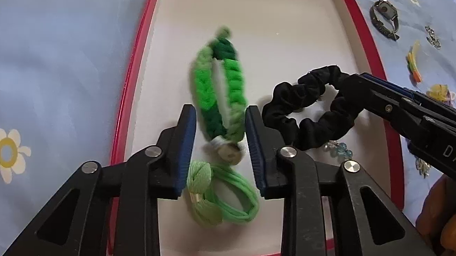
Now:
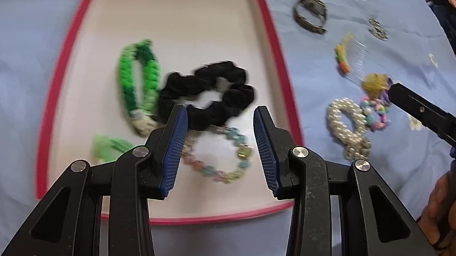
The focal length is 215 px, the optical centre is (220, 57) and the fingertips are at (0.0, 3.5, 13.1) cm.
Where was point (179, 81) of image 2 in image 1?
[292, 93]
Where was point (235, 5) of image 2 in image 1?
[320, 2]
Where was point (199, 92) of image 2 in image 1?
[310, 104]
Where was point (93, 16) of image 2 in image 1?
[162, 2]
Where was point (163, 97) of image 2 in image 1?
[274, 114]
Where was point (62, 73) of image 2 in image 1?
[136, 76]
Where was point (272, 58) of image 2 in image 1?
[367, 63]
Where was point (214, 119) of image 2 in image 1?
[333, 133]
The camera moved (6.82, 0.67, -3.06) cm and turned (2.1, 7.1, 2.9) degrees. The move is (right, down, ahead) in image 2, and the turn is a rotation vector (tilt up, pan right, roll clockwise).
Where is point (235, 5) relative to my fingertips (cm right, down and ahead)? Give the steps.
In image 1: (320, 2)
Lens distortion: too large to triangulate
Depth: about 27.6 cm
Right of the camera = (x - centre x) * depth / focal length = (235 - 220) * 27.6 / 215 = 1.9 cm
Down from the camera = (y - centre y) * depth / focal length = (5 - 57) * 27.6 / 215 = -6.7 cm
From the fingertips = (right, down, depth) - fingertips = (1.9, -6.7, 27.6) - (0.0, 3.5, 13.1) = (1.9, -10.2, 14.5) cm
Would the fingertips close on that exact spot? no
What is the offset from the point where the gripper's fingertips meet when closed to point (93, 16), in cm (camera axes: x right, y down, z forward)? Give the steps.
In image 1: (162, 2)
Lens distortion: too large to triangulate
Depth: about 21.4 cm
Right of the camera: about -14.6 cm
Down from the camera: about -4.7 cm
From the fingertips = (right, down, depth) - fingertips = (-14.6, -4.7, 21.4) - (0.0, 3.5, 13.1) = (-14.6, -8.2, 8.3) cm
Would the fingertips close on that exact spot? no
